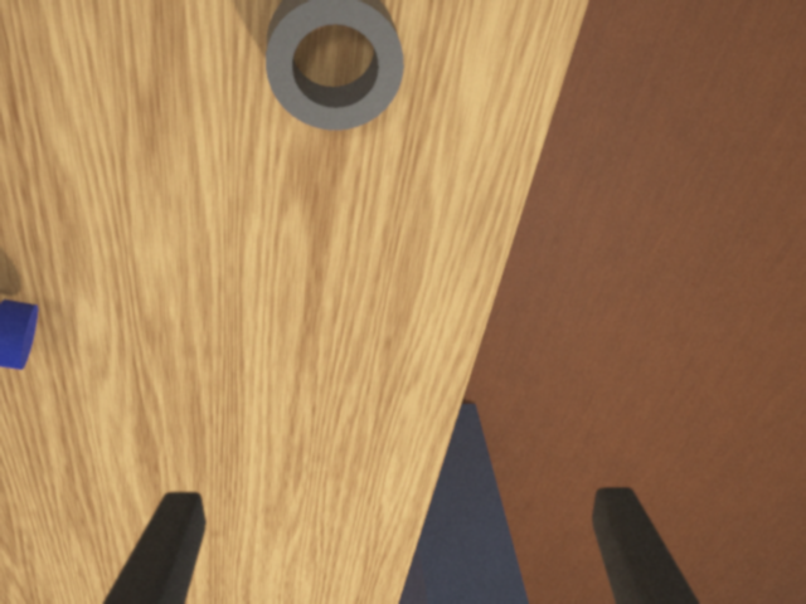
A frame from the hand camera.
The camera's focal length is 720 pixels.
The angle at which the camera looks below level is 48 degrees.
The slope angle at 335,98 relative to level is 90 degrees.
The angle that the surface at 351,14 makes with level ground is 0 degrees.
